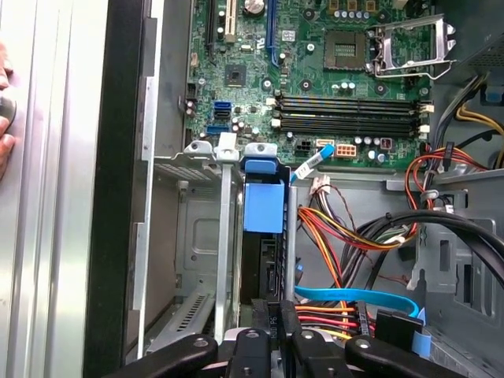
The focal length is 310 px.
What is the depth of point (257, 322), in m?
0.131
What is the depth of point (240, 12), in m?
0.322
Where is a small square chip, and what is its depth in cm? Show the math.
Pixel: (235, 75)
Endpoints: (224, 75), (246, 75)
Apparent span = 246 − 224 = 22 px
Real span ≈ 2.2 cm
Depth = focal length × real span ÷ apparent span = 310 × 2.2 ÷ 22 = 31.0 cm
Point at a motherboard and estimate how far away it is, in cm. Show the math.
Pixel: (280, 75)
Endpoints: (188, 82), (429, 84)
Apparent span = √((429 − 188)² + (84 − 82)²) = 241 px
Real span ≈ 24.7 cm
Depth = focal length × real span ÷ apparent span = 310 × 24.7 ÷ 241 = 31.8 cm
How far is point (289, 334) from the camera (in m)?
0.116
